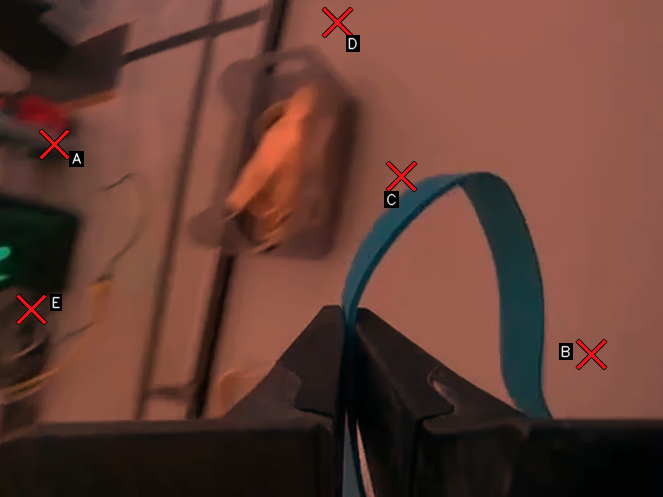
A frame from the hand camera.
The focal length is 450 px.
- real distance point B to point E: 3.083 m
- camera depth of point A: 2.679 m
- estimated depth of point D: 0.497 m
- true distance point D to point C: 0.206 m
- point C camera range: 0.422 m
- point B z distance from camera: 0.315 m
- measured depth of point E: 2.619 m
